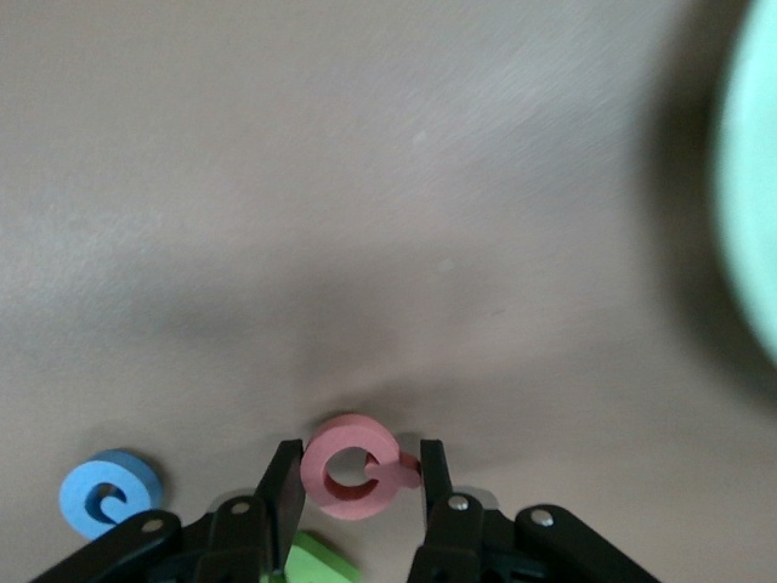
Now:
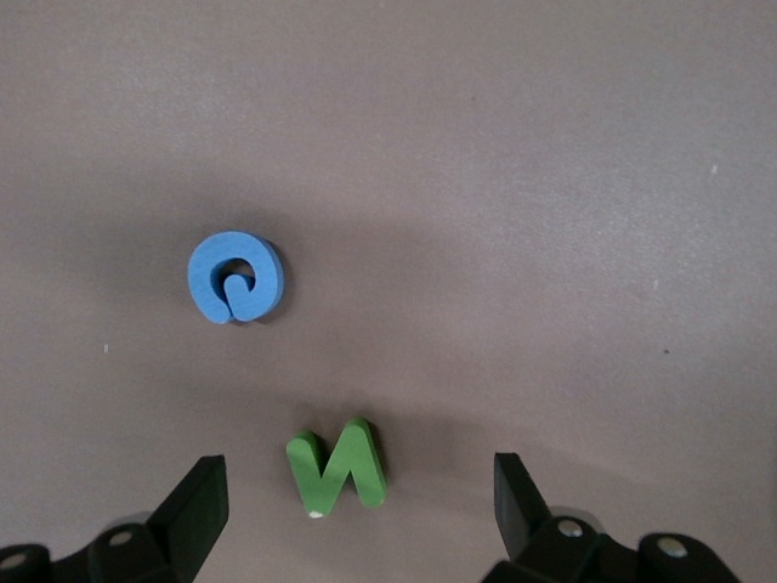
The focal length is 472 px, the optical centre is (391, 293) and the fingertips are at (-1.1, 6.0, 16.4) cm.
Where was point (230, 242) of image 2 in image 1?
[92, 472]
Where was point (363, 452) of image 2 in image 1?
[312, 564]
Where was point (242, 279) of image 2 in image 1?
[114, 498]
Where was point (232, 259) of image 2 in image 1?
[98, 485]
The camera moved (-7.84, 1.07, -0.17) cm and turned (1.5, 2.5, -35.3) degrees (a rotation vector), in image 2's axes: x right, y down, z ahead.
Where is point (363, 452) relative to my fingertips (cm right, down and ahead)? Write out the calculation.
In image 1: (312, 564)
Lens distortion: small
With the camera's turn undone = (312, 564) rotated by (-1.5, -2.5, 35.3) degrees = (140, 479)
Parallax in x = 140 - 363 = -223 px
Pixels from centre = 140 - 391 = -251 px
Depth = (focal length × move right - pixels from centre × move ahead) / parallax = (472 × (-7.84) - (-251) × (-0.17)) / (-223) = (-3700.48 - 42.67) / (-223) = -3743.15 / (-223) = 16.8 cm
Right of the camera = (x - centre x) × depth / focal length = (363 - 391) × 16.8 / 472 = -1.0 cm
Down from the camera = (y - centre y) × depth / focal length = (452 - 293) × 16.8 / 472 = 5.7 cm
From the fingertips = (right, down, depth) - fingertips = (-1.0, 5.7, 16.8) - (-1.1, 6.0, 16.4) = (0.1, -0.3, 0.4) cm
Between the fingers? yes
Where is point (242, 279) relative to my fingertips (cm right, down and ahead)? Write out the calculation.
In image 1: (114, 498)
Lens distortion: small
With the camera's turn undone = (114, 498) rotated by (-1.5, -2.5, 35.3) degrees = (10, 306)
Parallax in x = 10 - 242 = -232 px
Pixels from centre = 10 - 391 = -381 px
Depth = (focal length × move right - pixels from centre × move ahead) / parallax = (472 × (-7.84) - (-381) × (-0.17)) / (-232) = (-3700.48 - 64.77) / (-232) = -3765.25 / (-232) = 16.2 cm
Right of the camera = (x - centre x) × depth / focal length = (242 - 391) × 16.2 / 472 = -5.1 cm
Down from the camera = (y - centre y) × depth / focal length = (279 - 293) × 16.2 / 472 = -0.5 cm
From the fingertips = (right, down, depth) - fingertips = (-5.1, -0.5, 16.2) - (-1.1, 6.0, 16.4) = (-4.0, -6.5, -0.2) cm
Between the fingers? no
